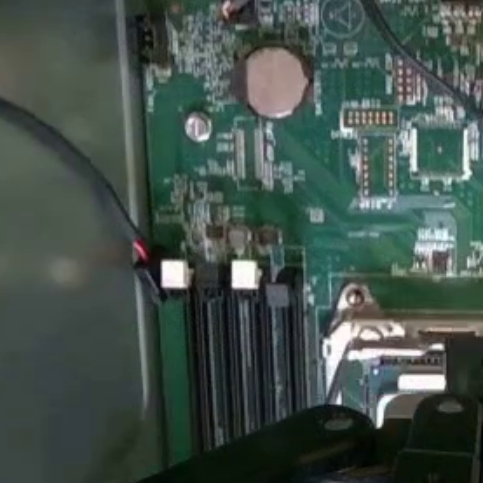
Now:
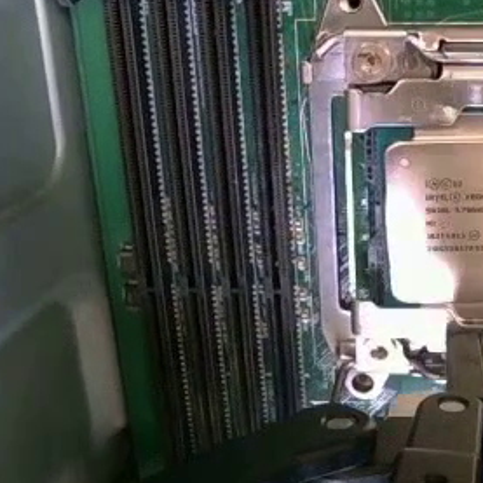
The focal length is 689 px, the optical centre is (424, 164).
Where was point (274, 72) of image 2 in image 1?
[300, 344]
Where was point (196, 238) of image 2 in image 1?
hidden
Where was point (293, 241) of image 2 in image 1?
hidden
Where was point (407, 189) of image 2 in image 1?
hidden
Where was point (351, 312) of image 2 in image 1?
out of view
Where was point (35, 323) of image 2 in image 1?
out of view
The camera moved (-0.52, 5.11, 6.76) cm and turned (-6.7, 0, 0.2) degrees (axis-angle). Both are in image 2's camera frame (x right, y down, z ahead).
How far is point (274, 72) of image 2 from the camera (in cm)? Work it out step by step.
In image 1: (300, 344)
Lens distortion: small
Without the rotation = (300, 344) rotated by (6.7, 0, -0.2) degrees = (303, 261)
Shift in y = 261 - 72 = 189 px
Pixels from centre = 261 - 164 = 97 px
Depth = (focal length * move down - pixels from centre * move ahead) / shift = (689 * 5.11 - 97 * 6.76) / 189 = (3520.79 - 655.72) / 189 = 2865.07 / 189 = 15.2 cm
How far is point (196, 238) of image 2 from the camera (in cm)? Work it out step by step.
In image 1: hidden, so can't triangulate
Estimated depth: about 16.3 cm
